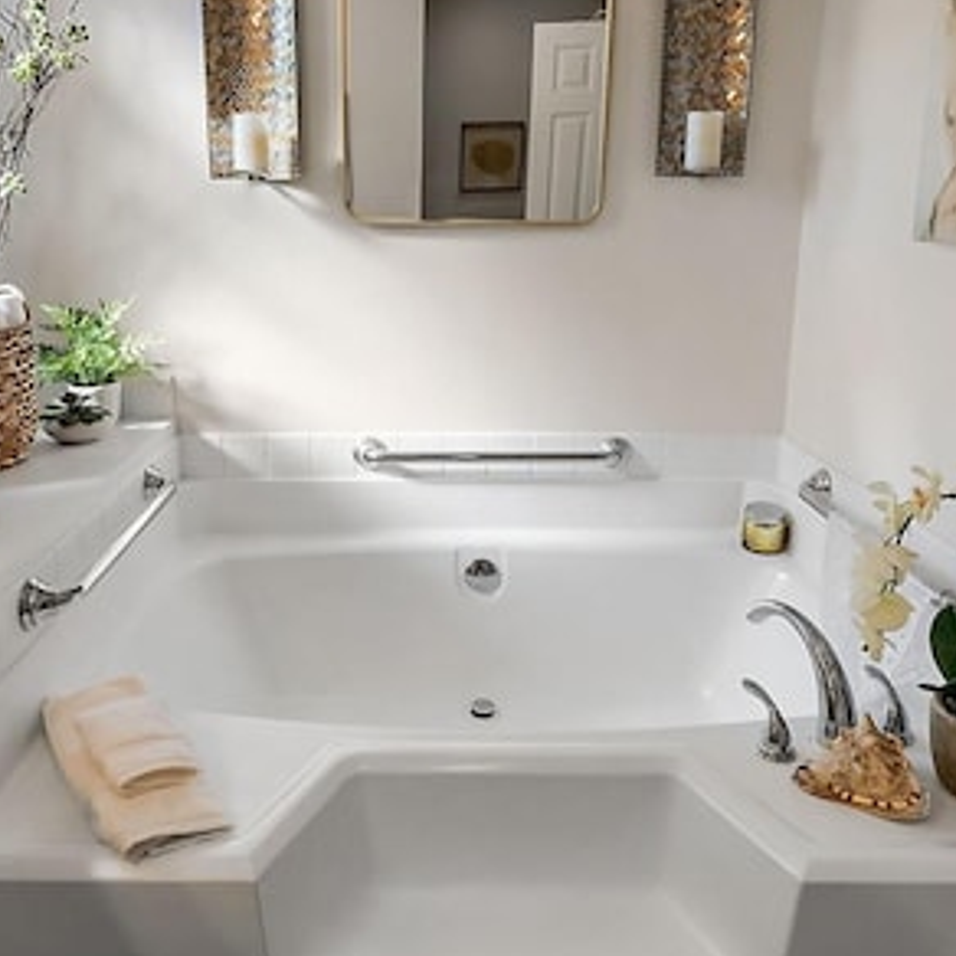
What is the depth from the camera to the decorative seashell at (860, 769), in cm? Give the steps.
Opposite edges: (795, 767), (929, 809)
Actual size parallel to the image plane ~ 18.7 cm
Apparent size = sqrt((929 - 795)**2 + (809 - 767)**2) = 140 px
Focal length ~ 930 px
Distance = focal length * actual size / apparent size = 930 * 18.7 / 140 = 124.2 cm
